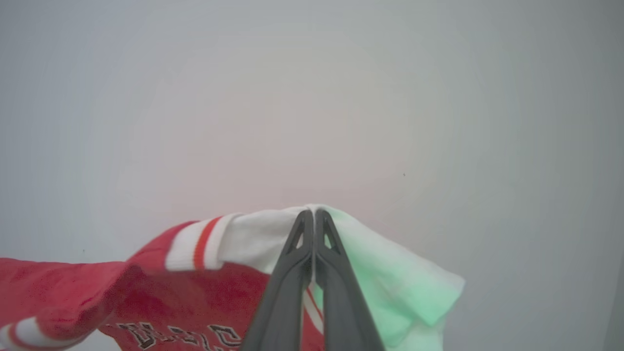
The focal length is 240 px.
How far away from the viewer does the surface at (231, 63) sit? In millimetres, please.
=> 296 mm.
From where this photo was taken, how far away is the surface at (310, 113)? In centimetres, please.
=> 28.5 cm.
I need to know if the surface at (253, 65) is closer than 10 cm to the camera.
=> No.
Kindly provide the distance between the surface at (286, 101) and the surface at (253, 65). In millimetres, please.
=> 61 mm.
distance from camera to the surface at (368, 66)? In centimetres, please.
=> 26.9 cm.
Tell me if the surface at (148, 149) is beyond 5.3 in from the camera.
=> Yes.
